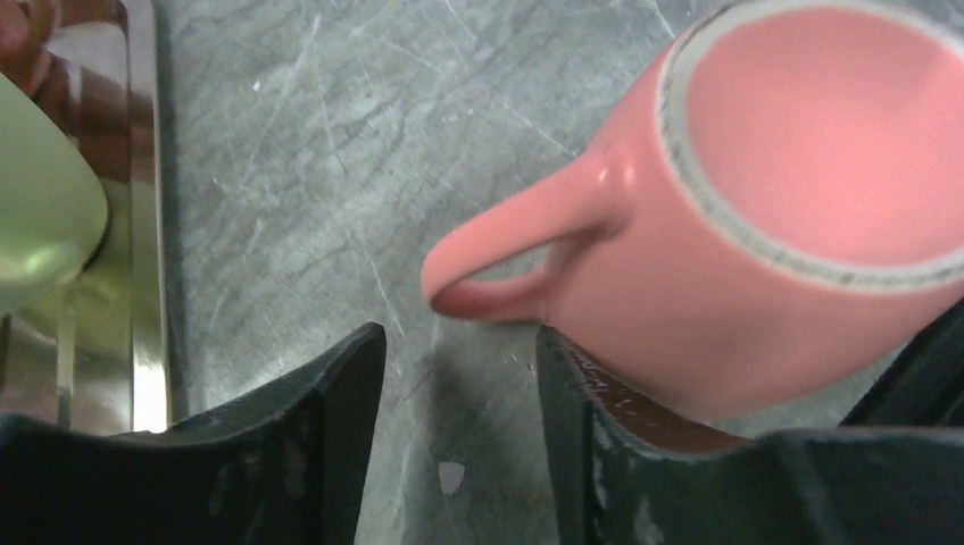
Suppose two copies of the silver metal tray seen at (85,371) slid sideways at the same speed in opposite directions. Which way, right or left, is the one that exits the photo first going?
left
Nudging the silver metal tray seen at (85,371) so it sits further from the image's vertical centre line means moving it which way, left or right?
left
